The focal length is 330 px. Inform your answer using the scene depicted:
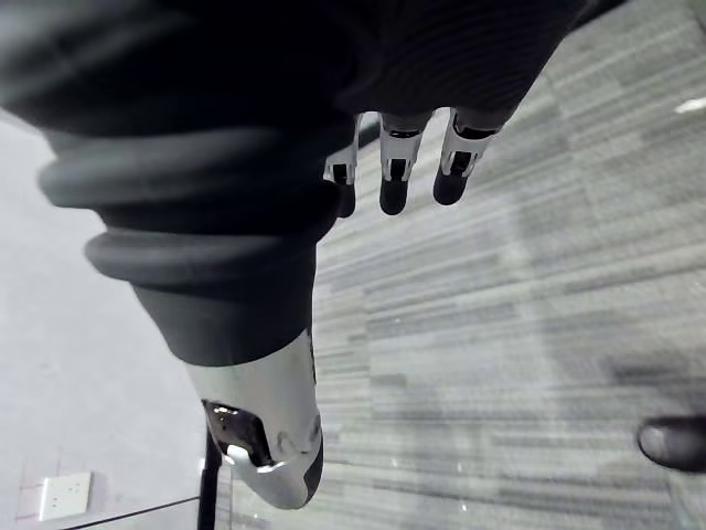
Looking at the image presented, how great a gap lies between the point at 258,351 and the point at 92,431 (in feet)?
3.12

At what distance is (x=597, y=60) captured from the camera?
0.64m

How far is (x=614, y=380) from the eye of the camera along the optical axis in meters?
0.51

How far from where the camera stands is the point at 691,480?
17.03 inches

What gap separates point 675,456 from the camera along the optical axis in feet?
1.47

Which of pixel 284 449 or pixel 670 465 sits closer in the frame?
pixel 284 449

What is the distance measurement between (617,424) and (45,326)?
3.617ft

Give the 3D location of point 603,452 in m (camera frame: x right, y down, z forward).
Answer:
(0.386, 0.264, 0.494)

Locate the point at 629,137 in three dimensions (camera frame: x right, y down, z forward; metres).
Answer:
(0.490, -0.239, 0.573)

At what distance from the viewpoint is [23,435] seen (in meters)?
0.66

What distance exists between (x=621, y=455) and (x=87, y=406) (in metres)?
1.03

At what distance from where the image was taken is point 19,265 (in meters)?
0.72

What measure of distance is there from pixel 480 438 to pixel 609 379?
230 millimetres

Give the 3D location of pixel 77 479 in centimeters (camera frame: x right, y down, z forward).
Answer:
(-58.2, 44.2, 70.9)

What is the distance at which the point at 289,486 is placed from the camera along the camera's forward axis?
77 millimetres

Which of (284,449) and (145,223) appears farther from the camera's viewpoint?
(284,449)

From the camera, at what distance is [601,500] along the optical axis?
48.0cm

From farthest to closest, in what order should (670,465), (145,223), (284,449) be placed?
(670,465)
(284,449)
(145,223)

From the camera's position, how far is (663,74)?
1.846 ft

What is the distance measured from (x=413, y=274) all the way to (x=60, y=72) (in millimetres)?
754

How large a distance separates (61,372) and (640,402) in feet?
3.59

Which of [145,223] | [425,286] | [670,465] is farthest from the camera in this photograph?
[425,286]

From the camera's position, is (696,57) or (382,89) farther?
(696,57)
